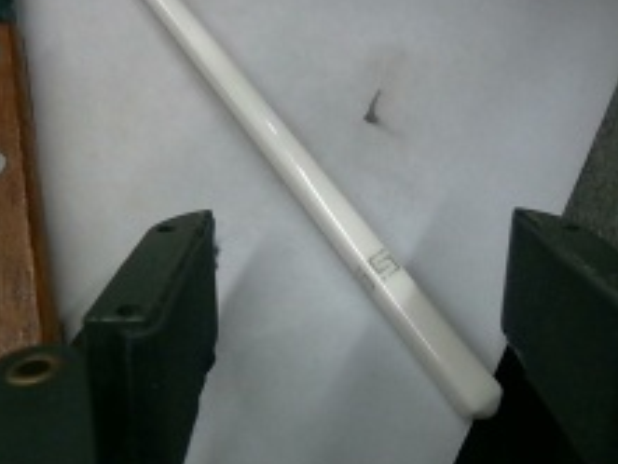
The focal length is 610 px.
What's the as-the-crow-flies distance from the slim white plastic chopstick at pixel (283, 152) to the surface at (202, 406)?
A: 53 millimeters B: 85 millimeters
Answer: A
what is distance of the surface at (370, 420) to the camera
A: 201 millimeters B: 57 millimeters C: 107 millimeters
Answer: C
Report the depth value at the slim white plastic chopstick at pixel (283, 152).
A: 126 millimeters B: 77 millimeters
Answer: A
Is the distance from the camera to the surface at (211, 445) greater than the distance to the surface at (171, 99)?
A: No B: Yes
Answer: A
